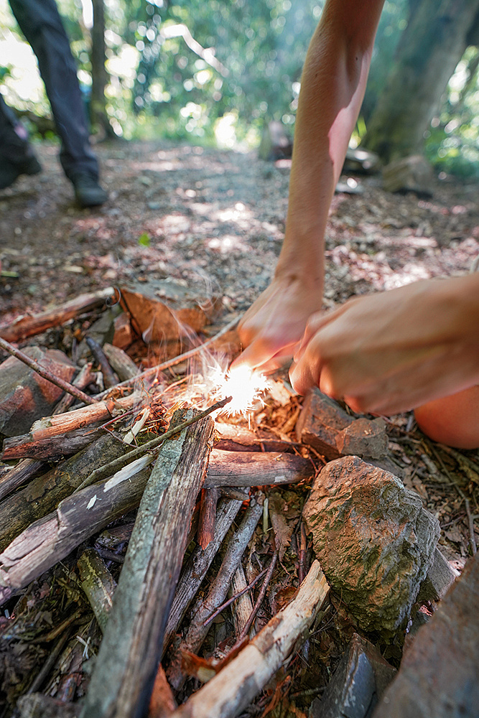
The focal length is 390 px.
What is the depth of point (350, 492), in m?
0.362
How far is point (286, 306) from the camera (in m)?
0.396
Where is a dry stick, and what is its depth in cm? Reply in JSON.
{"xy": [215, 592], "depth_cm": 33.8}
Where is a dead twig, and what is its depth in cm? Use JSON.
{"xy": [146, 446], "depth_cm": 34.8}
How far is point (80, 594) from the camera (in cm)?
31.7
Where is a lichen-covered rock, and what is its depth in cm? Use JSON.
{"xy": [370, 541], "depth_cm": 34.1}
